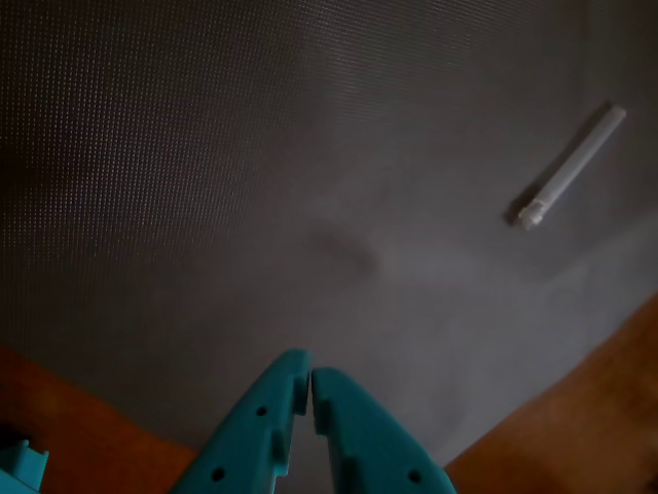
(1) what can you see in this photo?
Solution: there's a dark grey mat on an orange-brown surface, a thin pale stick-like object, and teal gripper fingers.
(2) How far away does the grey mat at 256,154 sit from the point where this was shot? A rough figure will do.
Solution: 6 inches
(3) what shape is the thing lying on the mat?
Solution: it's long, thin and straight, like a little rod.
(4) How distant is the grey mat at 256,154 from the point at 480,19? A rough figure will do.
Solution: 4 inches
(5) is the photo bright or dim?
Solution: pretty dim
